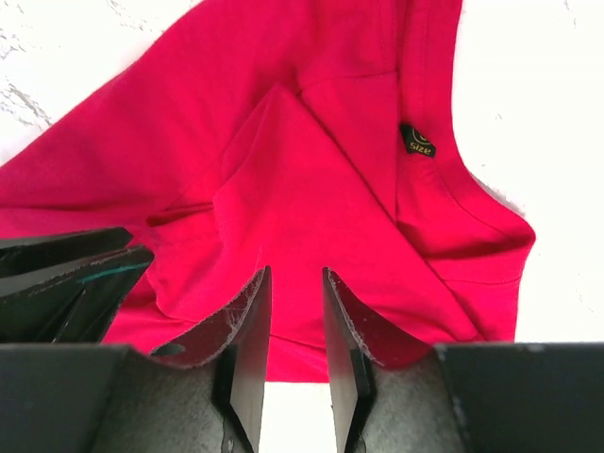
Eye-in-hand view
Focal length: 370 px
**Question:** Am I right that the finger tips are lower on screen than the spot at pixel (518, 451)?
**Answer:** No.

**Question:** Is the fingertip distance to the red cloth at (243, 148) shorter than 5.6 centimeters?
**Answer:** No.

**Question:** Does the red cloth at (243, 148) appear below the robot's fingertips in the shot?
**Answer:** No.

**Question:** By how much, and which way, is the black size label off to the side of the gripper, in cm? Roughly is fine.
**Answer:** right 6

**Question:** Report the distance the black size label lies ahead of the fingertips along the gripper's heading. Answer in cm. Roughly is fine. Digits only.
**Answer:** 7

